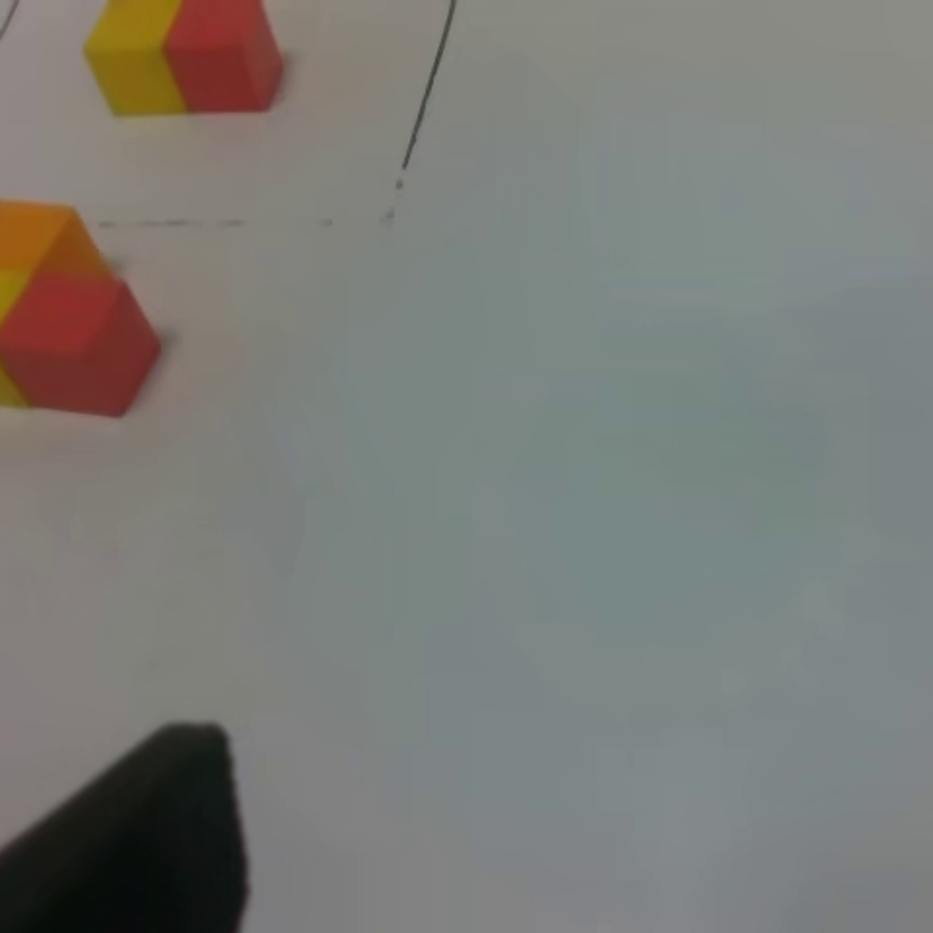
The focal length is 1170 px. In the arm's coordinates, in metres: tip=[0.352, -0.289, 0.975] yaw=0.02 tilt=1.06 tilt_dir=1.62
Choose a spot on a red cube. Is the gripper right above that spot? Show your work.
Red cube: at (74, 341)
Where the gripper would land: below the picture
Error right in the picture ≈ -0.212 m
Error up in the picture ≈ 0.268 m
Picture right, in the arm's axes = (cos(yaw), sin(yaw)) = (cos(0.02), sin(0.02)) = (1.000, 0.020)
Picture up, in the arm's axes = (-sin(yaw), cos(yaw)) = (-0.020, 1.000)
Move = error right × picture right + error up × picture up = -0.212 × (1.000, 0.020) + 0.268 × (-0.020, 1.000) = (-0.217, 0.264) m
Goal = tip + move = (0.352, -0.289) + (-0.217, 0.264) = (0.135, -0.025) m
Length of the move = √((-0.217)² + 0.264²) = 0.342 m
Lined up (within 0.02 m)? 0.342 ≥ 0.02, so no
